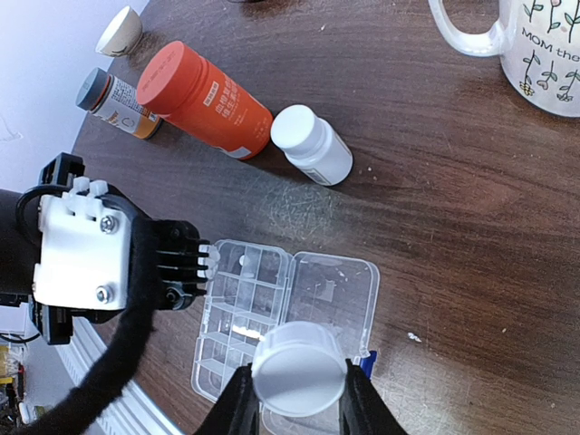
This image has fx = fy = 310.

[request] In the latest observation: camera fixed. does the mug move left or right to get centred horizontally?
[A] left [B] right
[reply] A
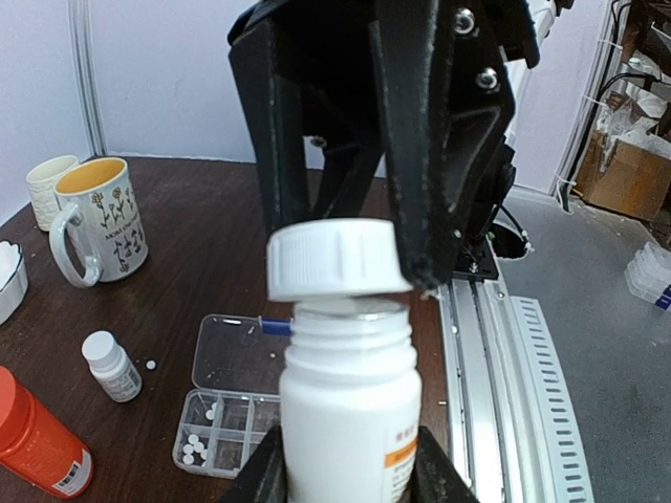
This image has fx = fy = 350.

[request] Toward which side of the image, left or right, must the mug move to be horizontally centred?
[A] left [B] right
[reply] B
